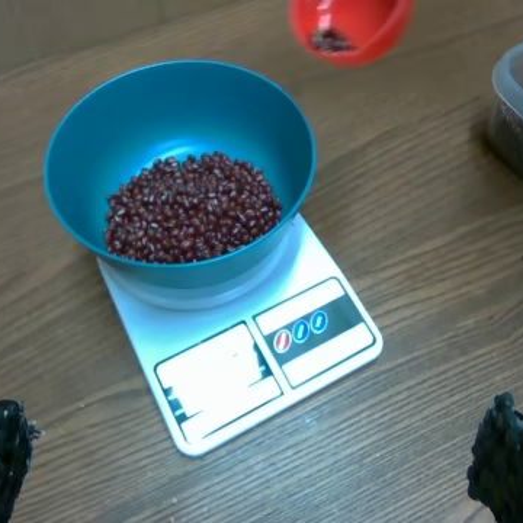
**Question:** how far is the blue-marked buttons located at <299, 333> off the gripper centerline, left or right? Report lengths in cm.
**Answer:** right by 2.7 cm

**Question:** How much more forward travel do the fingers need to be level with the blue-marked buttons located at <299, 333>? Report lengths in cm.
**Answer:** around 19.6 cm

